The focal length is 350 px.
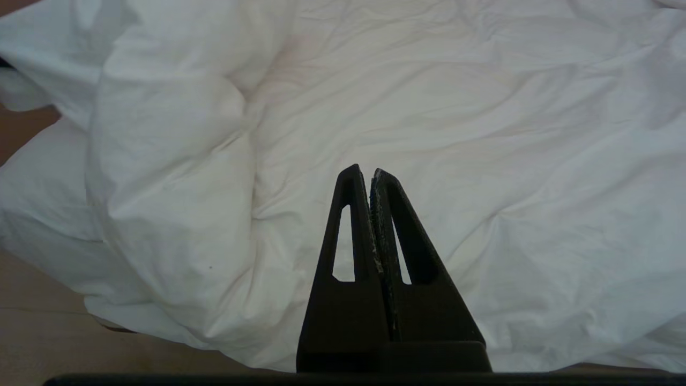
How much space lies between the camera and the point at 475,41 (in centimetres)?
65.3

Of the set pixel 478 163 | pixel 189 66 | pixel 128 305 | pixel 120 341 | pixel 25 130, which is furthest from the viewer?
pixel 25 130

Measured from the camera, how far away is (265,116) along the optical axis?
0.489m

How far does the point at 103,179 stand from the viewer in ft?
0.978

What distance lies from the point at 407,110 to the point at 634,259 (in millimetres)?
310

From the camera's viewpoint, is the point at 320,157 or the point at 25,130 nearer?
the point at 320,157

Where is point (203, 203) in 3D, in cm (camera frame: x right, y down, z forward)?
(-13.4, 0.9, 32.7)

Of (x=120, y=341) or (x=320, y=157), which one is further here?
(x=120, y=341)

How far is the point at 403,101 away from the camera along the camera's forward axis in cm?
49.1

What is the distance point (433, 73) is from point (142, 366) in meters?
0.925

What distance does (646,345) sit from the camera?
0.395 meters

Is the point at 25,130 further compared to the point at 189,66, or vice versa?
the point at 25,130

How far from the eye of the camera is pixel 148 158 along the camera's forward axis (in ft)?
1.002

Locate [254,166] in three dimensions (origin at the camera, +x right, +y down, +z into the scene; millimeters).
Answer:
(-102, -31, 387)

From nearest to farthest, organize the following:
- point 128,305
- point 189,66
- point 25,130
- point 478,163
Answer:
point 189,66, point 478,163, point 128,305, point 25,130

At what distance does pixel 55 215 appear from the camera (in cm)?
48.7

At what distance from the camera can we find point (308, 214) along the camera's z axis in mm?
398

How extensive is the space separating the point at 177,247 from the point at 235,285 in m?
0.065

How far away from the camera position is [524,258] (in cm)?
38.4

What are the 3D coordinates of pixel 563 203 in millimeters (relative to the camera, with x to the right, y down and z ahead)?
(252, 11, 396)

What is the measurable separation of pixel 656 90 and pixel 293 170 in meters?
0.550

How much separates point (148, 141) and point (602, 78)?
63.9 centimetres

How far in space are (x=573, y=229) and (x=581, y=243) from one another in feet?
0.054
